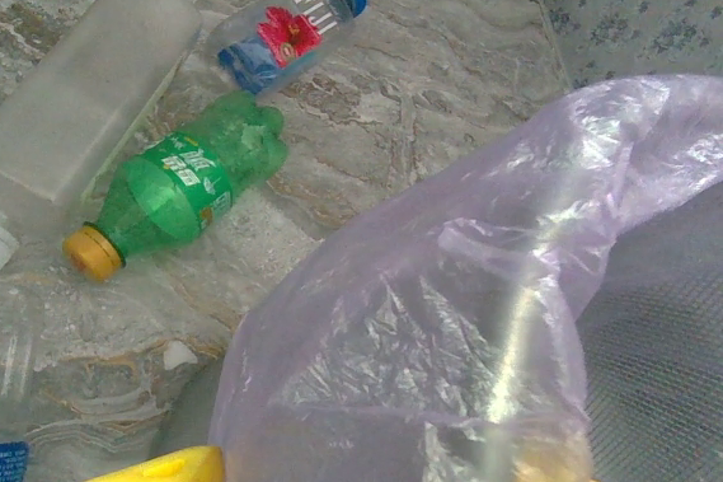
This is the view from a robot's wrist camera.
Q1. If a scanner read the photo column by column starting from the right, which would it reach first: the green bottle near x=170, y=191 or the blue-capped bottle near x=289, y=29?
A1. the blue-capped bottle

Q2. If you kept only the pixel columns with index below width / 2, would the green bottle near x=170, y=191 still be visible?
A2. yes

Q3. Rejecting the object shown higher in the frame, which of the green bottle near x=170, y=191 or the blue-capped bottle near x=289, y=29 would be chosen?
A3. the green bottle

